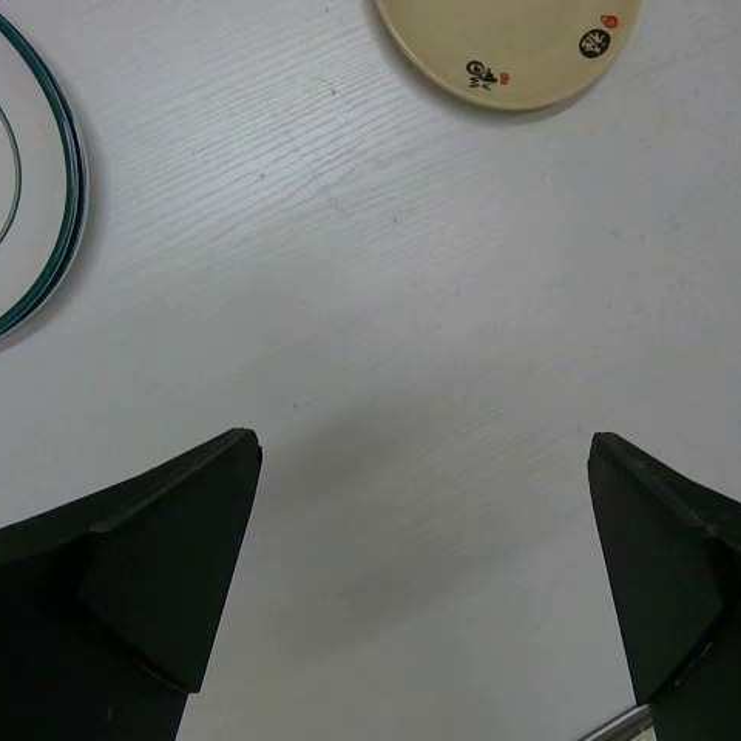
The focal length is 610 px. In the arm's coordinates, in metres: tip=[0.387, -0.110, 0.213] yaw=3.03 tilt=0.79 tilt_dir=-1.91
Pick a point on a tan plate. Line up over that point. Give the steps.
Tan plate: pixel (510, 54)
Spot straight below the gripper: (355, 364)
Offset right in the image ≈ 0.087 m
Offset up in the image ≈ 0.171 m
Image right, in the arm's axes = (cos(yaw), sin(yaw)) = (cos(3.03), sin(3.03)) = (-0.994, 0.111)
Image up, in the arm's axes = (-sin(yaw), cos(yaw)) = (-0.111, -0.994)
Move = offset right × image right + offset up × image up = 0.087 × (-0.994, 0.111) + 0.171 × (-0.111, -0.994) = (-0.105, -0.160) m
Goal = tip + move = (0.387, -0.110) + (-0.105, -0.160) = (0.282, -0.270) m
Distance to move = √((-0.105)² + (-0.160)²) = 0.191 m
Lined up before moving (within 0.02 m)? 0.191 ≥ 0.02, so no
